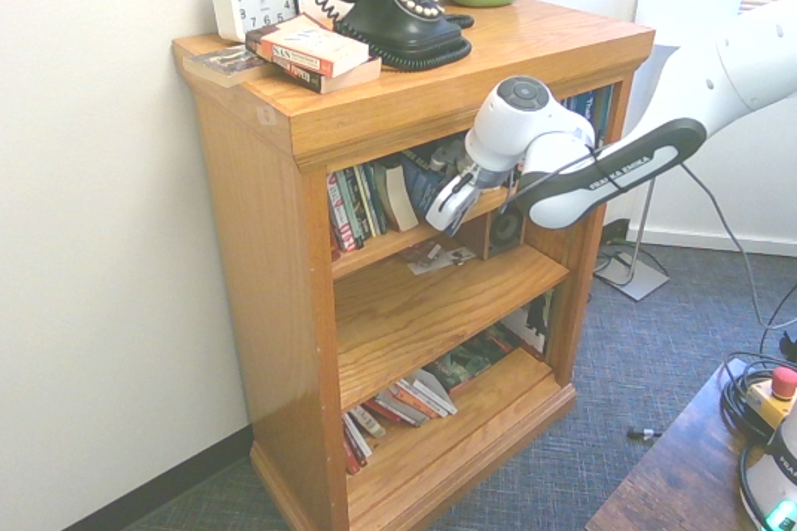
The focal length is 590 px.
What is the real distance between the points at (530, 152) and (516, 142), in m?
0.028
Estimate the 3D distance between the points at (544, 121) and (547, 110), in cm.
1.6
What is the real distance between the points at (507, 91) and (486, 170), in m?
0.132
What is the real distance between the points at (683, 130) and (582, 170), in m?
0.129
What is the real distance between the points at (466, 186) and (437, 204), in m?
0.052
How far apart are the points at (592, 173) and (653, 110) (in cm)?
10.3
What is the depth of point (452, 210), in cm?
89.8
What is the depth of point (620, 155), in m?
0.714
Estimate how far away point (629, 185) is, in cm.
73.8
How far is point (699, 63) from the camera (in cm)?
67.1
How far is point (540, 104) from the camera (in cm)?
79.3
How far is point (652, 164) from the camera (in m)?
0.712
